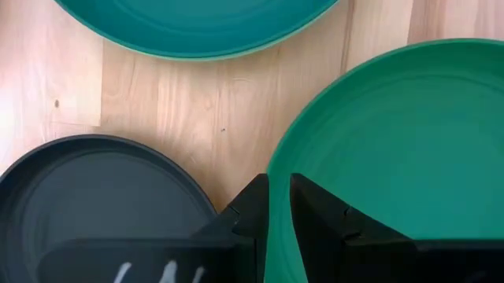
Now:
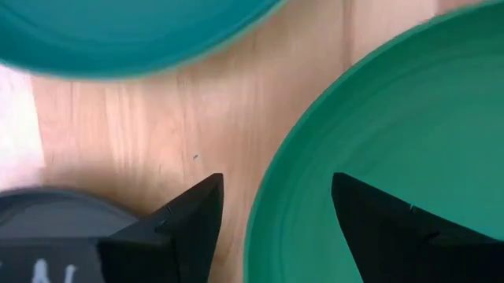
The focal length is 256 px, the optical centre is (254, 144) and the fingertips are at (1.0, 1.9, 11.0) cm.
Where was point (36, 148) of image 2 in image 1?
[95, 109]
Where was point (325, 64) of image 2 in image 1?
[328, 69]
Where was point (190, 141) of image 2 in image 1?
[221, 117]
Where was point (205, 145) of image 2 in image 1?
[232, 121]
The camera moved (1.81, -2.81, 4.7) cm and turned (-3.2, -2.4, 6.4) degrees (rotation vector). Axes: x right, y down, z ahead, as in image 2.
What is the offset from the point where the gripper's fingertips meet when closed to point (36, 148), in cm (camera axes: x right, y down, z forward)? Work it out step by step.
Match in image 1: (95, 109)
Lens distortion: small
Corrected for the turn = (95, 109) rotated by (3.2, 2.4, -6.4) degrees = (105, 113)
Parallax in x = 105 - 36 = 69 px
Pixels from centre = 105 - 254 = -149 px
Depth = (focal length × move right - pixels from centre × move ahead) / parallax = (256 × 1.81 - (-149) × 4.7) / 69 = (463.36 - (-700.3)) / 69 = 1163.66 / 69 = 16.9 cm
Right of the camera ≈ -14.6 cm
Down from the camera ≈ 0.3 cm
From the fingertips = (right, down, depth) - fingertips = (-14.6, 0.3, 16.9) - (1.0, 1.9, 11.0) = (-15.6, -1.6, 5.9) cm
Between the fingers? no
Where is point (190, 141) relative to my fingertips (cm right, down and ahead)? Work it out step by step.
Match in image 1: (221, 117)
Lens distortion: small
Corrected for the turn = (221, 117) rotated by (3.2, 2.4, -6.4) degrees = (228, 106)
Parallax in x = 228 - 190 = 38 px
Pixels from centre = 228 - 254 = -26 px
Depth = (focal length × move right - pixels from centre × move ahead) / parallax = (256 × 1.81 - (-26) × 4.7) / 38 = (463.36 - (-122.2)) / 38 = 585.56 / 38 = 15.4 cm
Right of the camera = (x - centre x) × depth / focal length = (190 - 254) × 15.4 / 256 = -3.9 cm
Down from the camera = (y - centre y) × depth / focal length = (141 - 144) × 15.4 / 256 = -0.2 cm
From the fingertips = (right, down, depth) - fingertips = (-3.9, -0.2, 15.4) - (1.0, 1.9, 11.0) = (-4.9, -2.1, 4.4) cm
Between the fingers? no
